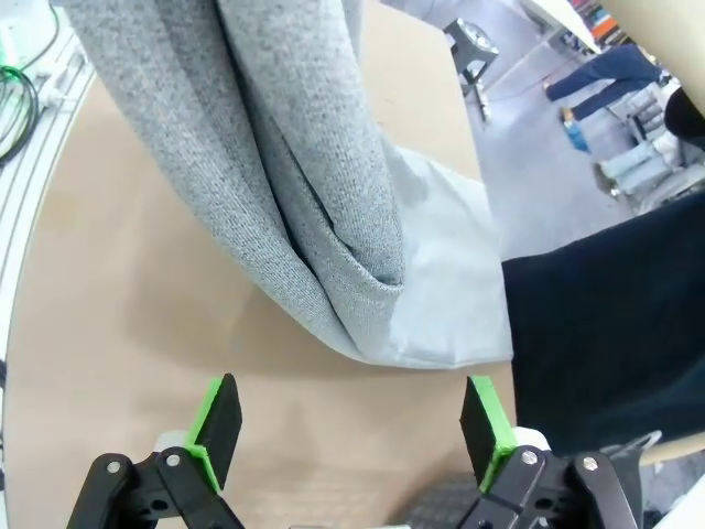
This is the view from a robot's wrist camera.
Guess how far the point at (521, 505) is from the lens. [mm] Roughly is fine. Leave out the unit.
73

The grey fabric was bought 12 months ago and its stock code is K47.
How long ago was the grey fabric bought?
12 months ago

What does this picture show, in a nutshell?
It shows a black and green gripper facing a bunched piece of grey and white fabric over a tan table, with people nearby.

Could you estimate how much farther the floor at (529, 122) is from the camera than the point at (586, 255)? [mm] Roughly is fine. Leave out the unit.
1983

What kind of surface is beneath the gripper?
It is a smooth, tan tabletop.

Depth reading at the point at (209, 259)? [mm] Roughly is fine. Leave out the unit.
369

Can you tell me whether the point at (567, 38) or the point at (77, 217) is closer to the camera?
point at (77, 217)

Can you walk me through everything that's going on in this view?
A piece of grey knitted-looking fabric with a white section hangs over a tan tabletop, above a black gripper with green-edged fingers. Someone in dark clothing is close by on the right. In the background, other people's legs and some equipment are visible on a grey floor.

